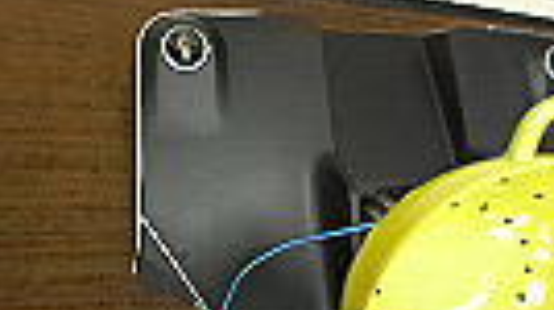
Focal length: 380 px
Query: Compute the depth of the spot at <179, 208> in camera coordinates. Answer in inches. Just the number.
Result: 16.2
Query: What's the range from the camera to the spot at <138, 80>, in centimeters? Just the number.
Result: 44.0
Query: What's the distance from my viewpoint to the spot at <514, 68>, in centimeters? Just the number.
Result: 56.0
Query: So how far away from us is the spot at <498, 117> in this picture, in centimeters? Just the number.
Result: 53.5
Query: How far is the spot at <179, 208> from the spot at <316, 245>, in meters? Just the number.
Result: 0.161
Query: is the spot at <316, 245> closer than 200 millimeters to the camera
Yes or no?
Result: no
